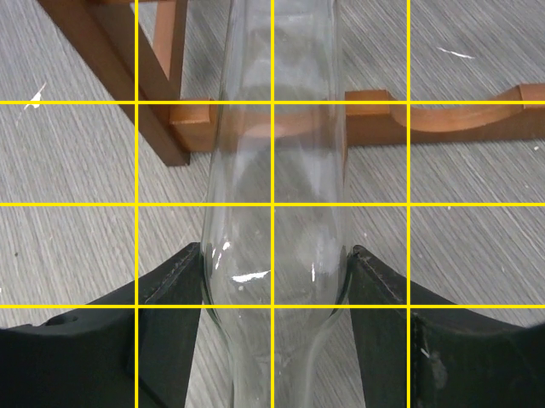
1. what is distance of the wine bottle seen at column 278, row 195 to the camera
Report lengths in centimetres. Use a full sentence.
From the lens, the wine bottle seen at column 278, row 195 is about 14.5 centimetres away.
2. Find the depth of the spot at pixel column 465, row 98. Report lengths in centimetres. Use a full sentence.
The camera is separated from the spot at pixel column 465, row 98 by 23.8 centimetres.
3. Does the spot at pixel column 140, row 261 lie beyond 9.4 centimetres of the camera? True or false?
true
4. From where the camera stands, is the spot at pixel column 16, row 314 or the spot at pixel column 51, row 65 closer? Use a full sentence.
Of the spot at pixel column 16, row 314 and the spot at pixel column 51, row 65, nearest the camera position is the spot at pixel column 16, row 314.
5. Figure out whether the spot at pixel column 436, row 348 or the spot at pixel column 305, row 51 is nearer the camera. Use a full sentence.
Looking at the spot at pixel column 305, row 51 and the spot at pixel column 436, row 348, the camera sits closer to the spot at pixel column 436, row 348.
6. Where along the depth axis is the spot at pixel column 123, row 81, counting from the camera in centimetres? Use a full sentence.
Measured from the camera, the spot at pixel column 123, row 81 is 15.6 centimetres away.
